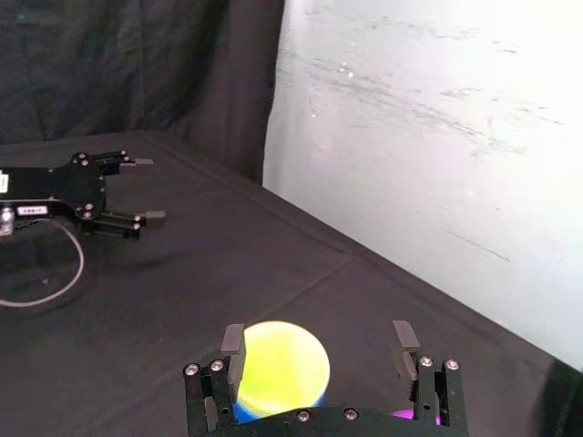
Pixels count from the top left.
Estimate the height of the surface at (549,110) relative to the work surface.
Around 0.208 m.

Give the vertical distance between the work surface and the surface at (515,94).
Around 0.218 m.

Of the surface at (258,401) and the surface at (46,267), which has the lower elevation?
The surface at (46,267).

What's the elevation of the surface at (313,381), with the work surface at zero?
Around 0.095 m.

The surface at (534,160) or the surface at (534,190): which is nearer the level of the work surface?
The surface at (534,190).

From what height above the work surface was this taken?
Around 0.280 m.

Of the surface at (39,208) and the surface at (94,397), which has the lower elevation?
The surface at (94,397).

